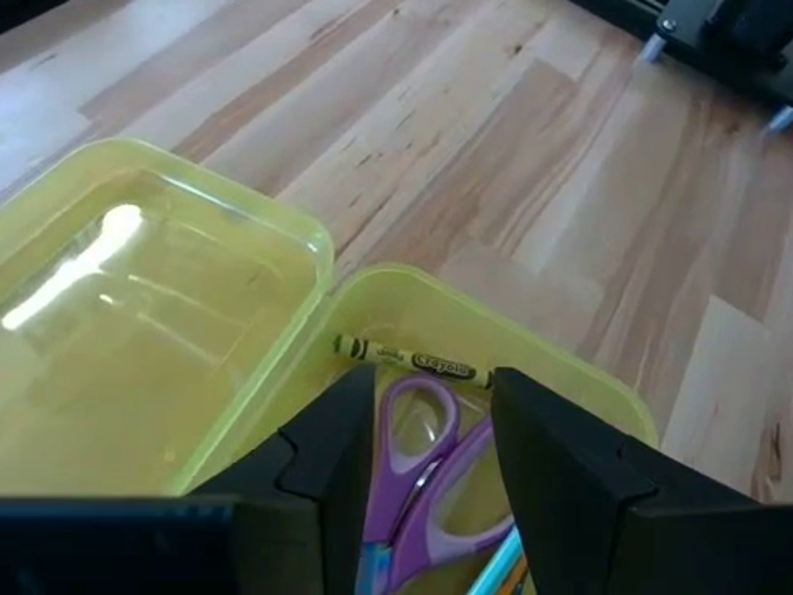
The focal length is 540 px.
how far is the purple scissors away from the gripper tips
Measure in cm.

10.9 cm

